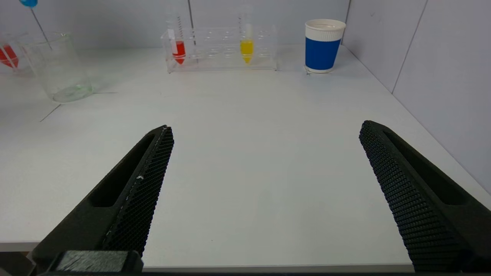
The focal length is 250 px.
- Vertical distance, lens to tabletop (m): 0.217
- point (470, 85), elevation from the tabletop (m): 0.082
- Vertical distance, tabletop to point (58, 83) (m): 0.037
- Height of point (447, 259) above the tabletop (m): 0.148
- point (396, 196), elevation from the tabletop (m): 0.142
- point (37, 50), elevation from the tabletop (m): 0.094
